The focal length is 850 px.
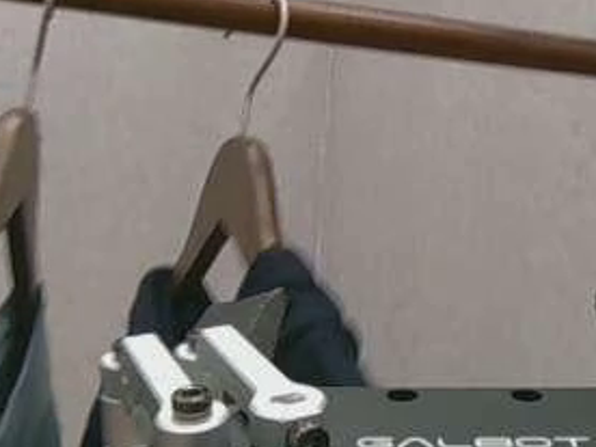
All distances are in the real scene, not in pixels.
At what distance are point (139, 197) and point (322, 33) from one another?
1808mm

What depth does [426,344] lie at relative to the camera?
6.410 feet

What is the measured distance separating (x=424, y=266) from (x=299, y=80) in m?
0.744

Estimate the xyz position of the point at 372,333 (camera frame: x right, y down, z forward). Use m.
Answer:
(0.190, 0.269, 2.140)

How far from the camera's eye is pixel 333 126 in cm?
246.9

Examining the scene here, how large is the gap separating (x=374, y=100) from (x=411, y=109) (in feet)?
0.623

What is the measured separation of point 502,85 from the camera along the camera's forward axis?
179.6 cm

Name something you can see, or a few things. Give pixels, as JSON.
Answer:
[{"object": "hanger", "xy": [236, 204]}]

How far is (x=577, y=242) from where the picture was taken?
1.572 metres

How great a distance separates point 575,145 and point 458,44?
122.2 centimetres

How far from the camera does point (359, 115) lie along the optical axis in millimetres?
2349

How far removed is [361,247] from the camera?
225.5 centimetres

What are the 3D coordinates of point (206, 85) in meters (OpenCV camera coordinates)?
(-0.242, -0.375, 2.296)

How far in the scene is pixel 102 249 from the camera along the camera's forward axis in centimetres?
215.7

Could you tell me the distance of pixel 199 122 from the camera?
7.489 ft
